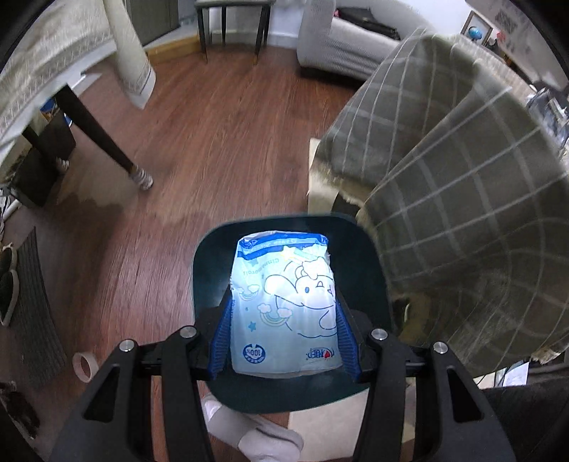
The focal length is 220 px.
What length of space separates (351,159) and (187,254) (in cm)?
43.5

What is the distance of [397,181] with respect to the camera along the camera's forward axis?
0.179 m

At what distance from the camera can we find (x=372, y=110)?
21.0 cm

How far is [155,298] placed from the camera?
17.87 inches

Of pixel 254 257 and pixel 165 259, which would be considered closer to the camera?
pixel 254 257

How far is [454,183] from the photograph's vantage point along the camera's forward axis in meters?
0.122

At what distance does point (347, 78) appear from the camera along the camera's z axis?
1002 mm

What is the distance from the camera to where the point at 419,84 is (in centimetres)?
14.4

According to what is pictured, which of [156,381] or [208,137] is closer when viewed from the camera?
[156,381]

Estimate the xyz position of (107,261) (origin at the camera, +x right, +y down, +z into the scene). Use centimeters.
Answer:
(-49.1, 7.3, 46.1)

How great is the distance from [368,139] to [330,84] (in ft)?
3.232

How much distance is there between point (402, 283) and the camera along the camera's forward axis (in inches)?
8.23

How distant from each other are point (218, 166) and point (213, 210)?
156mm

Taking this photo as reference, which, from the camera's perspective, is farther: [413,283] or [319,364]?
[413,283]

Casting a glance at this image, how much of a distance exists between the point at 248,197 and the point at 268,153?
0.596ft

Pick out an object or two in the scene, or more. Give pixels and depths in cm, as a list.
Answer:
- dark bin (370, 256): 26.5 cm
- blue wet-wipe packet (285, 306): 10.0 cm

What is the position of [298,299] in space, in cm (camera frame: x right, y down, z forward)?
(0.7, 3.1, 10.1)

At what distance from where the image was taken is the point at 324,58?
29.65 inches
